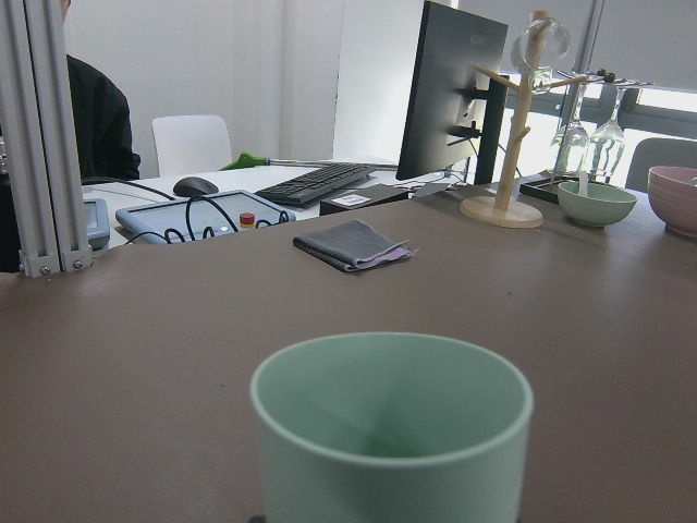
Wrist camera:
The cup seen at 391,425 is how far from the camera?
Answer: Roughly 17.5 cm
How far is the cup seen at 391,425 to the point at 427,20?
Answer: Roughly 83.7 cm
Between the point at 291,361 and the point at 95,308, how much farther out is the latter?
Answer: Roughly 34.3 cm
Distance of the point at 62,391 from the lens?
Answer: Roughly 38.8 cm
